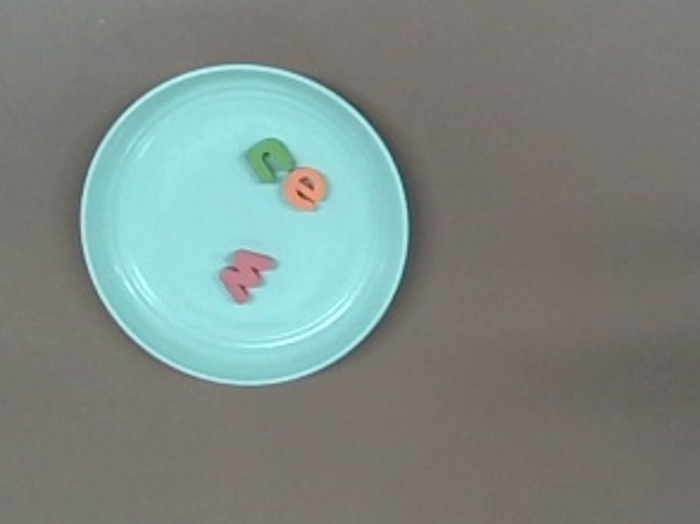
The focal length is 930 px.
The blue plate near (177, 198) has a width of 198mm.
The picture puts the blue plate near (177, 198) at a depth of 575mm.
